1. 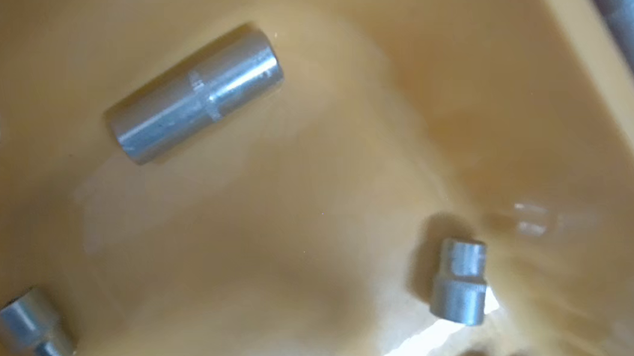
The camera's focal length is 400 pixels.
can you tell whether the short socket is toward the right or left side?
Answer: Right.
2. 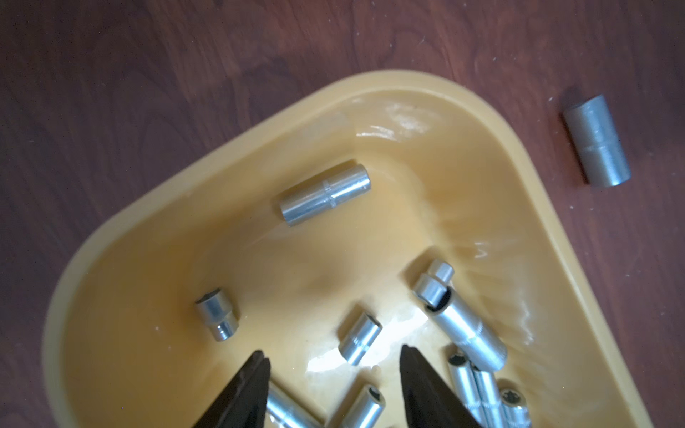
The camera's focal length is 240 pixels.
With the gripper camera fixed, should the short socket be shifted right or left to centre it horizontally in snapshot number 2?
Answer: Right.
